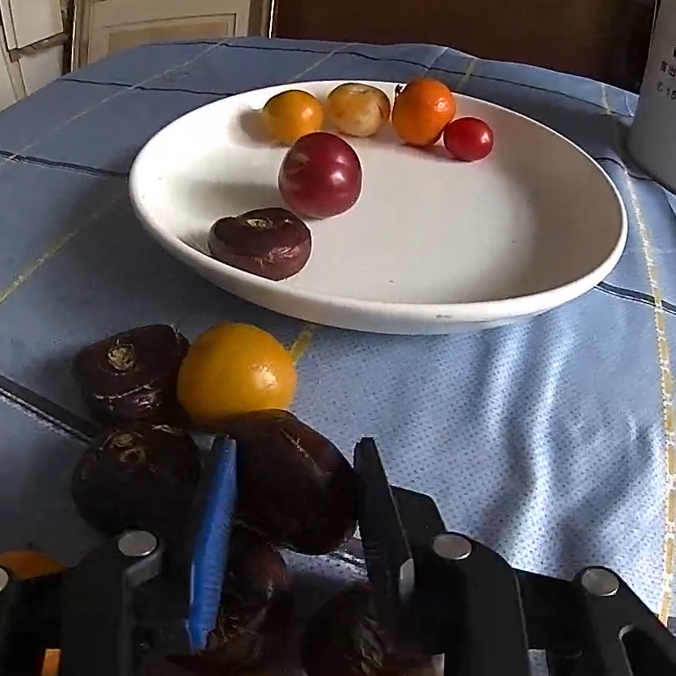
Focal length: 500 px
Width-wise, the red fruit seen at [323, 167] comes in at four centimetres.
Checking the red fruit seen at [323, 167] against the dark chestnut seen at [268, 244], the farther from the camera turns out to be the red fruit.
